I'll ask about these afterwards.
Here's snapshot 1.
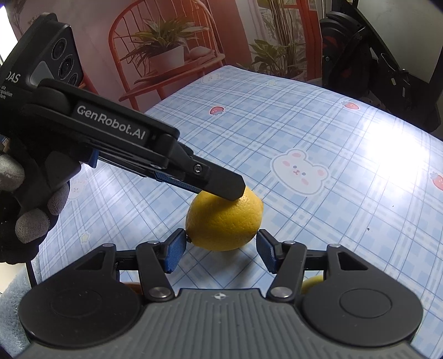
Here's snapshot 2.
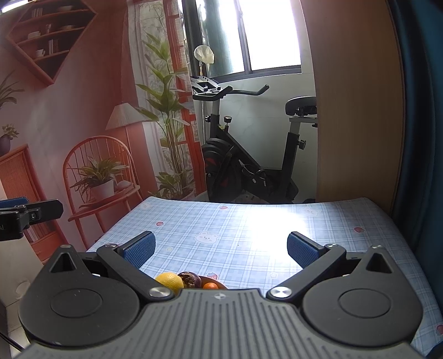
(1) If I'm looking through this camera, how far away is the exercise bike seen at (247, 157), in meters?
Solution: 1.33 metres.
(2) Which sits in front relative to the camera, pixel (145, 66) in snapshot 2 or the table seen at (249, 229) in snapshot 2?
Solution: The table seen at (249, 229) in snapshot 2.
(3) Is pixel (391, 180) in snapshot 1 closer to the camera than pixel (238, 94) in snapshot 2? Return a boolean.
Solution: True
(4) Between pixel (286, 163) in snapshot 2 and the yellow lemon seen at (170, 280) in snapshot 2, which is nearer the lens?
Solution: The yellow lemon seen at (170, 280) in snapshot 2.
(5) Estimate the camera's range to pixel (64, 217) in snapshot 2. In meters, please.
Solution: 0.78 metres.
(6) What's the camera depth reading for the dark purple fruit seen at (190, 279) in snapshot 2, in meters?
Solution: 0.34 metres.
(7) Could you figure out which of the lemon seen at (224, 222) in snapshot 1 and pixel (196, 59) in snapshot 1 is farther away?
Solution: Pixel (196, 59) in snapshot 1.
